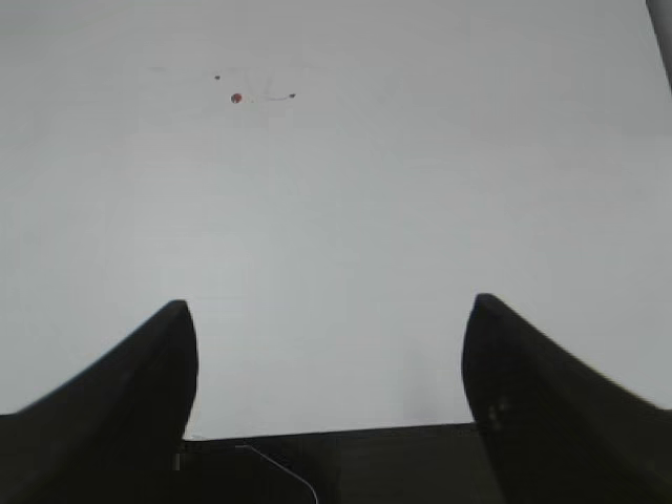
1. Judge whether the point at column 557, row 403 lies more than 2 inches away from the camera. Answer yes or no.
Yes.
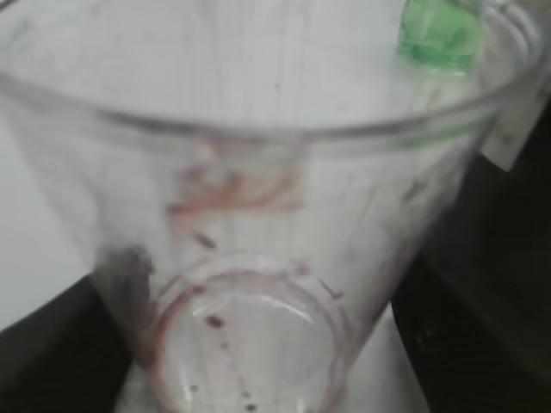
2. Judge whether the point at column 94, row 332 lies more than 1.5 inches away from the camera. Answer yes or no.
Yes.
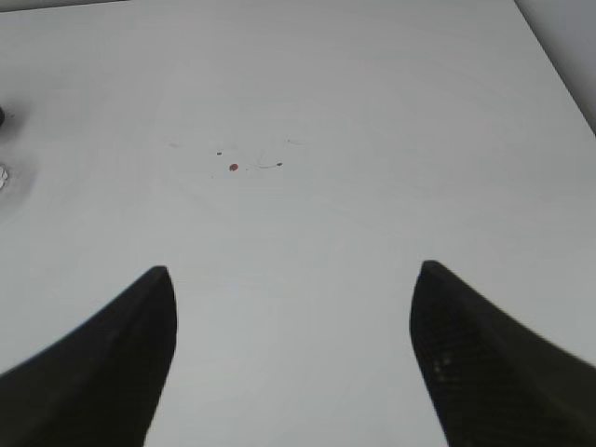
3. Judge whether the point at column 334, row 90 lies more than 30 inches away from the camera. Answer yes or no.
No.
